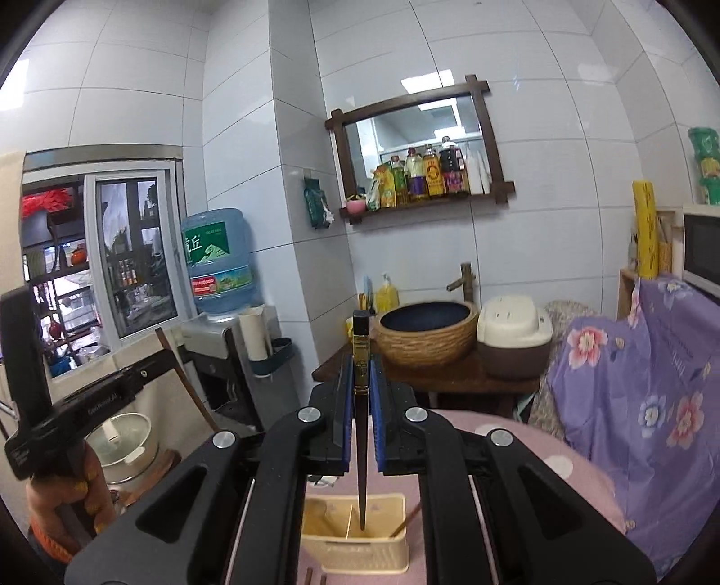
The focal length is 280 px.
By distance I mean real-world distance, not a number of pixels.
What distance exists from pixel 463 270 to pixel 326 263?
558 millimetres

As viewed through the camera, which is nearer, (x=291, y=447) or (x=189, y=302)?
(x=291, y=447)

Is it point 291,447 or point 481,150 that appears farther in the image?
point 481,150

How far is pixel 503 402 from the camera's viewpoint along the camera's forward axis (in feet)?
2.374

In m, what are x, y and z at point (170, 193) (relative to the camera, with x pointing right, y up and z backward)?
(-0.846, 0.431, -0.961)

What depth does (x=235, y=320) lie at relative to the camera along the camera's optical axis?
0.897 meters

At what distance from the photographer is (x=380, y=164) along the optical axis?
117.0 cm

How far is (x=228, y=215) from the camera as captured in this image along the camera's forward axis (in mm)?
895

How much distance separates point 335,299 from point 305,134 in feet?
2.411

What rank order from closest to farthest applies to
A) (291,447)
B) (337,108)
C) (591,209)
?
(291,447) < (591,209) < (337,108)

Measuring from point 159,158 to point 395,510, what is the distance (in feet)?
4.612

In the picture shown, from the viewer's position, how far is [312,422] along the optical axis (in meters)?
0.073

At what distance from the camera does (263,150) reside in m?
0.925

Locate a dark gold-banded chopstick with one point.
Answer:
(361, 360)

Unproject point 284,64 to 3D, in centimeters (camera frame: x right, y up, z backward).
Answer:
(-34.0, 100.6, -89.3)

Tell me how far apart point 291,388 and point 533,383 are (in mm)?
946

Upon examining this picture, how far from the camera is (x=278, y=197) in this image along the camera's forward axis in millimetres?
944

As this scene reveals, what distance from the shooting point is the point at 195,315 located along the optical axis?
1.089m
